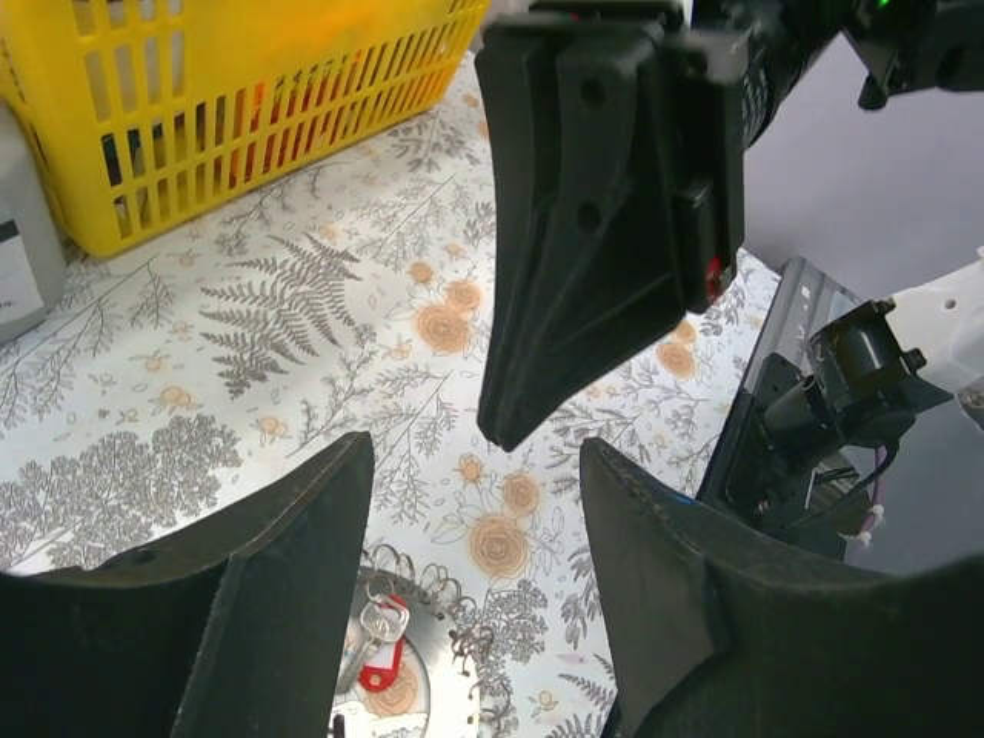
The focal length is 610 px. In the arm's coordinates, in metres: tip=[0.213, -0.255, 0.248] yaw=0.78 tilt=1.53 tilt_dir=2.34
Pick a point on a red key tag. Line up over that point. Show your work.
Red key tag: at (380, 669)
Spot straight below the gripper: (327, 651)
Gap right in the image ≈ 0.029 m
Gap up in the image ≈ -0.006 m
Image right, in the arm's axes = (cos(yaw), sin(yaw)) = (cos(0.78), sin(0.78)) = (0.711, 0.703)
Image up, in the arm's axes = (-sin(yaw), cos(yaw)) = (-0.703, 0.711)
Move = gap right × image right + gap up × image up = 0.029 × (0.711, 0.703) + (-0.006) × (-0.703, 0.711) = (0.025, 0.016) m
New position = tip + move = (0.213, -0.255) + (0.025, 0.016) = (0.238, -0.239) m
Length of the move = √(0.025² + 0.016²) = 0.030 m
Lined up before moving (within 0.02 m)? 0.030 ≥ 0.02, so no
